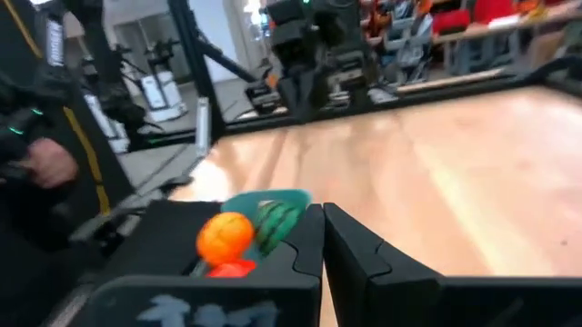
> I'm about to grab the orange ball at (227, 232). How wide is it? (Unit: cm) A rough figure will do. Answer in a sentence.
The width of the orange ball at (227, 232) is 5 cm.
> camera to the orange ball at (227, 232) distance pls
(Unit: cm) A rough figure will do. Answer in a sentence.
Measured from the camera, the orange ball at (227, 232) is 27 cm away.
